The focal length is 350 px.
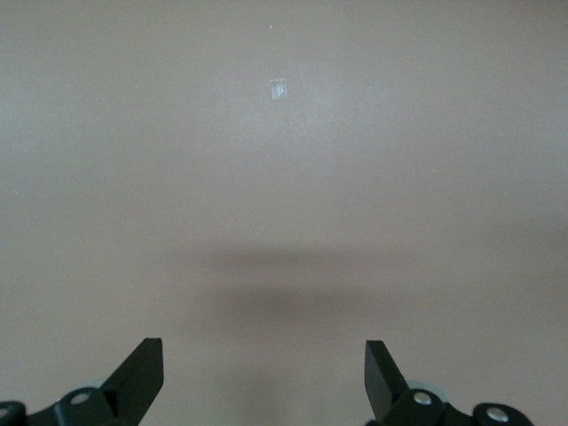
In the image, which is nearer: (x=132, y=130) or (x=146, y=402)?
(x=146, y=402)

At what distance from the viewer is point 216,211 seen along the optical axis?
1.879 feet

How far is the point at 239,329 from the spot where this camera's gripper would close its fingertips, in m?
0.461

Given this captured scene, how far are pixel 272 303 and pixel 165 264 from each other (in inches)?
7.66

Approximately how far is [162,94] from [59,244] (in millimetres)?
315

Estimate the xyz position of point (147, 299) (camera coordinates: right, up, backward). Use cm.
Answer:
(-24.3, -14.5, -59.9)

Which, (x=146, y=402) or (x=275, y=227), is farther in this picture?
(x=275, y=227)

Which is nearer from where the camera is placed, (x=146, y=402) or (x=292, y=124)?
(x=146, y=402)

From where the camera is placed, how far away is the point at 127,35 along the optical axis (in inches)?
21.27

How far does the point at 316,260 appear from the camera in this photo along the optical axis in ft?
1.894

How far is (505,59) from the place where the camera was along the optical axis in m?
0.523

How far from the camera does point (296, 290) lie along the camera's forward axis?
58.6cm

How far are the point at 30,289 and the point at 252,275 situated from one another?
398mm

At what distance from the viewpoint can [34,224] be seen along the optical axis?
0.589 meters

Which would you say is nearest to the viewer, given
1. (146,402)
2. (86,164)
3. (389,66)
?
(146,402)

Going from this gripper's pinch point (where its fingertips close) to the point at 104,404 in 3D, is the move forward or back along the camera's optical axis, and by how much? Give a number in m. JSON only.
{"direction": "back", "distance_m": 0.060}

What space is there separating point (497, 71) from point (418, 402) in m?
0.583

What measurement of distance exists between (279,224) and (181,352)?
29.2 cm

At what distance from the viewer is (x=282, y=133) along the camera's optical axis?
552mm

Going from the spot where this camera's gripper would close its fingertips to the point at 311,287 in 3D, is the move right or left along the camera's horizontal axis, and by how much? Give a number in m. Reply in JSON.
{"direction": "right", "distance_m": 0.052}

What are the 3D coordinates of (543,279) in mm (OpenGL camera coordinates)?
(427, -103, -566)

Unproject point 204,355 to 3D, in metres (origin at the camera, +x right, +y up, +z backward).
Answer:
(-0.146, -0.246, -0.609)

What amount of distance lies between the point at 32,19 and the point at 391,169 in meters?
0.619

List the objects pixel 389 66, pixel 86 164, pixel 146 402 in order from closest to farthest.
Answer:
pixel 146 402, pixel 389 66, pixel 86 164

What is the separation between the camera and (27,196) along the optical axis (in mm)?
583

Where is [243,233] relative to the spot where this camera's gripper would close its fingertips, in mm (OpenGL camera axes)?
(-62, 34, -412)

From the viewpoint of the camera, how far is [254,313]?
23.39 inches
